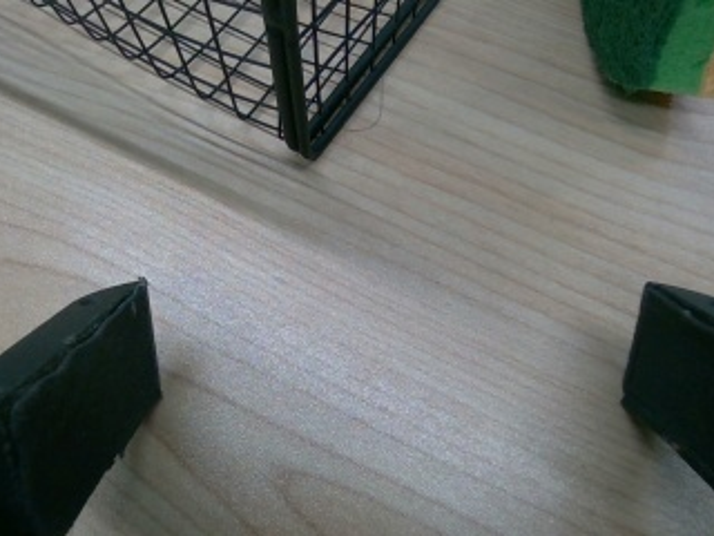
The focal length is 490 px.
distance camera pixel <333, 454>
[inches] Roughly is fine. 4
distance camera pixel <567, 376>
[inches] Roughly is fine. 4
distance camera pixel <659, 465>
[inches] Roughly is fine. 4
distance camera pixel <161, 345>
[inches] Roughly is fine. 4
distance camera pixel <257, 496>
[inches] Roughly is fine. 3
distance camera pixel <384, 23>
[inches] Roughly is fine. 6
